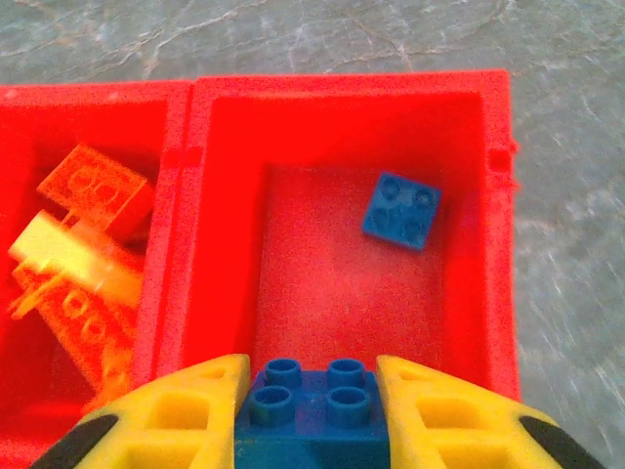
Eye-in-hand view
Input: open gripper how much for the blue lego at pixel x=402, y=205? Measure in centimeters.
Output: 3.1
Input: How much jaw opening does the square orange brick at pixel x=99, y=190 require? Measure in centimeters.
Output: 3.3
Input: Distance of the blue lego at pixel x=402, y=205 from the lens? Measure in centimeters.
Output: 18.8
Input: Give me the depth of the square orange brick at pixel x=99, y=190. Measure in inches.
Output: 7.7
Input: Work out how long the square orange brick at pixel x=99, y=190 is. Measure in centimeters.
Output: 5.3
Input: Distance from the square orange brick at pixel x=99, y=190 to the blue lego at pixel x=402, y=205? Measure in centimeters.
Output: 15.5
